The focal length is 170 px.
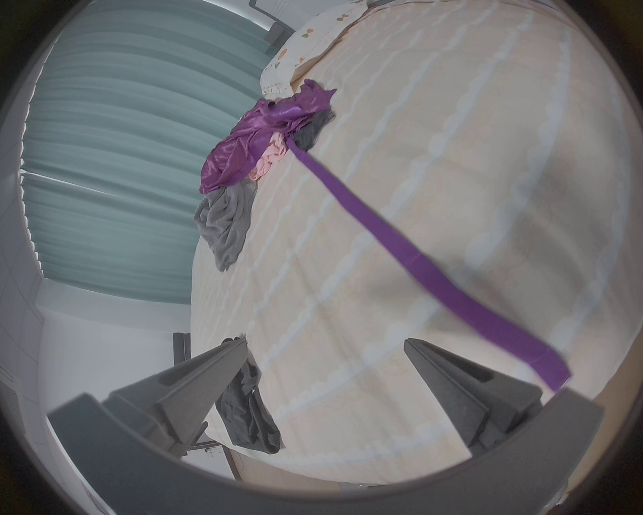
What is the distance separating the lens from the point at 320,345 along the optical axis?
0.166 metres

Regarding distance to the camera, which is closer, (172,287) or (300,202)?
(300,202)

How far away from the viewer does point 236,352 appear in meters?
0.077

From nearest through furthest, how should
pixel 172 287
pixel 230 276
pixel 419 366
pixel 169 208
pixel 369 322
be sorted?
pixel 419 366, pixel 369 322, pixel 230 276, pixel 169 208, pixel 172 287

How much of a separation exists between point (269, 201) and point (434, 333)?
327 millimetres

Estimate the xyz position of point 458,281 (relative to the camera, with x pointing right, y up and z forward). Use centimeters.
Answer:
(8.9, -1.5, 9.4)

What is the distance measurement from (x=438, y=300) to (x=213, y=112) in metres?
1.647

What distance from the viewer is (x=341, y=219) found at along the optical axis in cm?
17.9

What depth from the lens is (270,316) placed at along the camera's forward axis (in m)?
0.244

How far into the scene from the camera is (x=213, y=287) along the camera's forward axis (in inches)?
22.03

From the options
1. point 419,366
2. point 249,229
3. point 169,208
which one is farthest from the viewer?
point 169,208

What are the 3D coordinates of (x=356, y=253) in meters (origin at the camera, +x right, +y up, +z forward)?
(0.032, 0.004, 0.157)

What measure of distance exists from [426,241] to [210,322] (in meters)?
0.672

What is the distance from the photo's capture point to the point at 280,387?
0.200m

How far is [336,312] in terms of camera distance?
0.530 feet

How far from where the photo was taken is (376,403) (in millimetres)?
112

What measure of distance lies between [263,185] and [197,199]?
1462 millimetres

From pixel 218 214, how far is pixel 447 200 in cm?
40.7

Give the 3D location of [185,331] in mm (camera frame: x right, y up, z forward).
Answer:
(-1970, -1070, 2004)

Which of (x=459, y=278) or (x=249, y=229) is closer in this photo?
(x=459, y=278)

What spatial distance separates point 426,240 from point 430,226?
11 mm

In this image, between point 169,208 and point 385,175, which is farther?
point 169,208

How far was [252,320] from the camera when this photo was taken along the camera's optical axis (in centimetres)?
28.3
